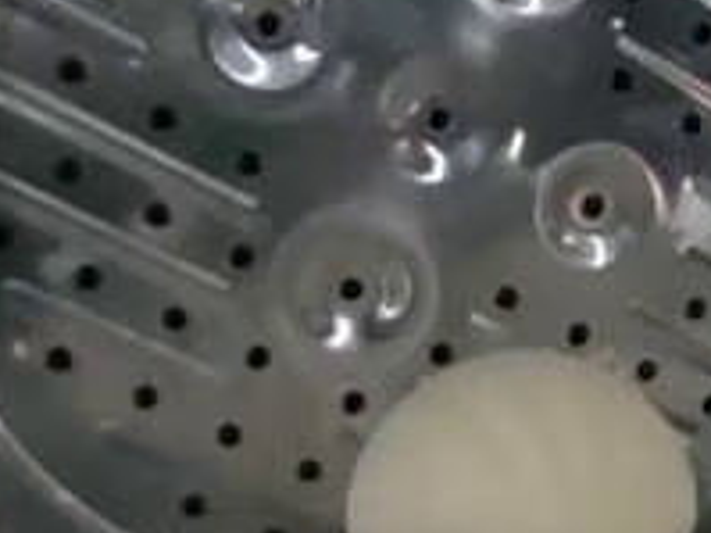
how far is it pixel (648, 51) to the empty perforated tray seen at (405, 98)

71 mm

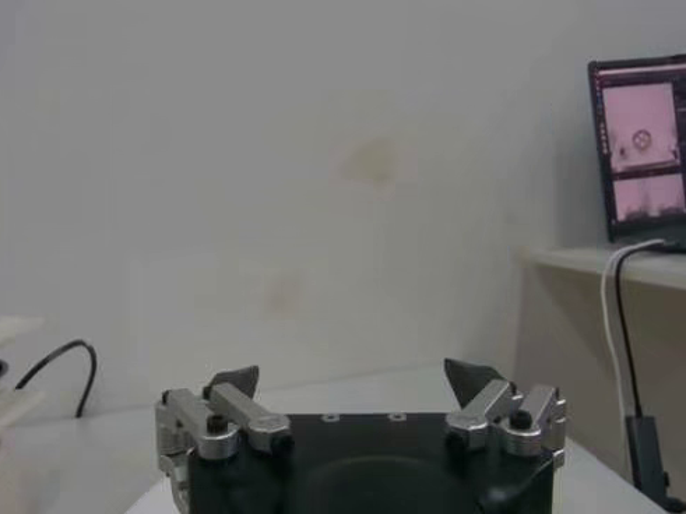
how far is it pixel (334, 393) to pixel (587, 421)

472 mm

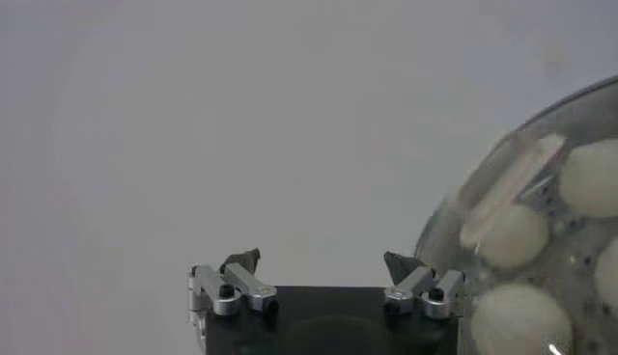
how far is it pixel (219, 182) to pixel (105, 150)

199 mm

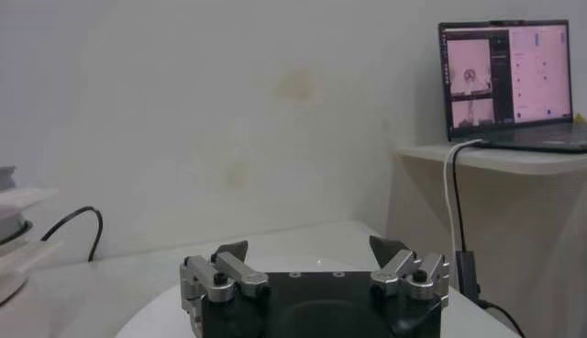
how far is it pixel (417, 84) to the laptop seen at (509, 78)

218 mm

